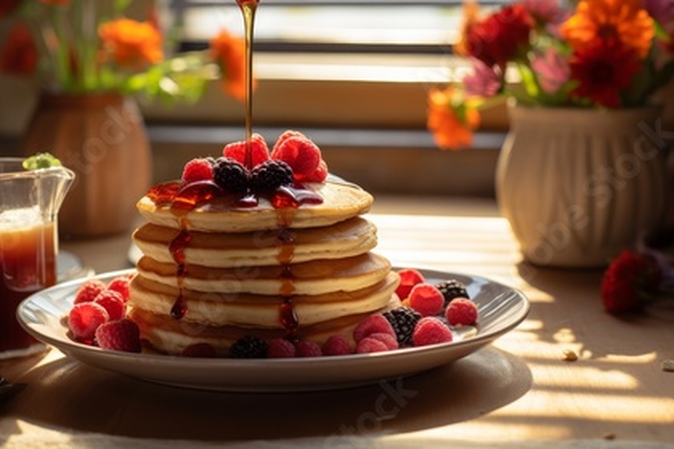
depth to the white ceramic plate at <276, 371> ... 1.014 m
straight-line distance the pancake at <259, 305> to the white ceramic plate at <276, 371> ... 0.055 m
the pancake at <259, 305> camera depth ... 1.058 m
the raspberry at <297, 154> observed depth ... 1.118 m
